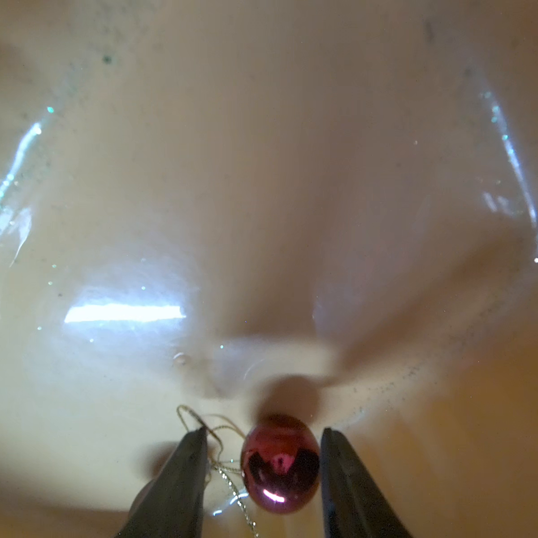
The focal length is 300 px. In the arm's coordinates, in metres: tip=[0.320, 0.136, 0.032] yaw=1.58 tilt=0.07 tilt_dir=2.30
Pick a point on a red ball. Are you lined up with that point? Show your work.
Red ball: at (279, 449)
Spot straight below the gripper: (262, 431)
Error right in the picture: about 0.006 m
Error up in the picture: about -0.004 m
Picture right, in the arm's axes = (cos(yaw), sin(yaw)) = (cos(1.58), sin(1.58)) = (-0.009, 1.000)
Picture up, in the arm's axes = (-sin(yaw), cos(yaw)) = (-1.000, -0.009)
Move = error right * picture right + error up * picture up = 0.006 * (-0.009, 1.000) + (-0.004) * (-1.000, -0.009) = (0.004, 0.006) m
Goal = tip + move = (0.320, 0.136) + (0.004, 0.006) = (0.324, 0.142) m
Length of the move = sqrt(0.004^2 + 0.006^2) = 0.007 m
Lined up (within 0.02 m)? 0.007 < 0.02, so yes
